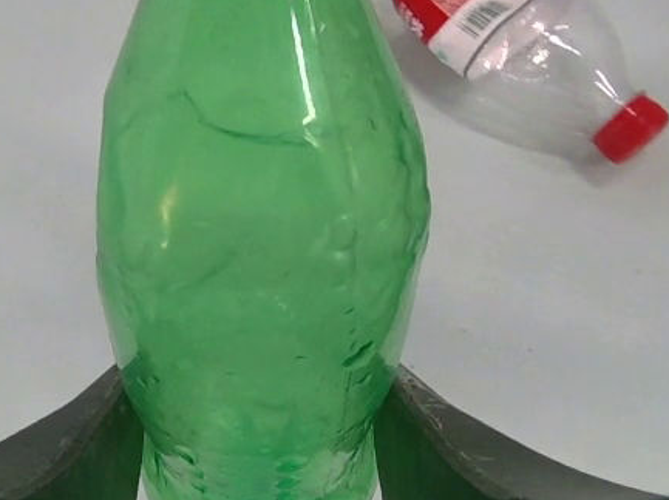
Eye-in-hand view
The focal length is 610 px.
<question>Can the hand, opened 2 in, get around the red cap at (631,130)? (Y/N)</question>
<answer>Y</answer>
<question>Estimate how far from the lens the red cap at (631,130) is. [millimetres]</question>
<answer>285 mm</answer>
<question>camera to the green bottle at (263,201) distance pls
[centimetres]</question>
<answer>8.0 cm</answer>
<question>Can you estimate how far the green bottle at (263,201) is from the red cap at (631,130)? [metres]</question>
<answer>0.276 m</answer>
